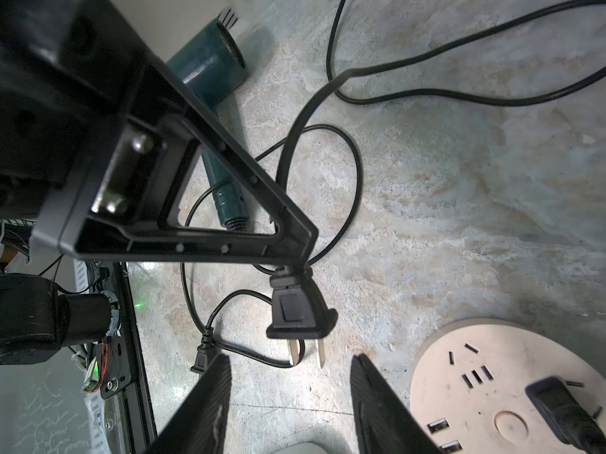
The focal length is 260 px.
**How far back from the lens is the two-prong plug at (304, 319) (cm)? Use a full sentence.**
The two-prong plug at (304, 319) is at a depth of 10 cm.

**what's the forward distance to the black plug at (206, 350) from the fingertips along the tool axis
Measure in cm. Use a full sentence.**
The forward distance from the fingertips along the approach axis to the black plug at (206, 350) is 13 cm.

**In which direction and by how much should the end effector translate sideways to align with the black plug at (206, 350) (cm)? Use a full sentence.**
Relative to the jaws, the side-to-side position of the black plug at (206, 350) is 9 cm left.

**So if I just push forward from here, do I pass within 4 cm of the two-prong plug at (304, 319)?**
Yes.

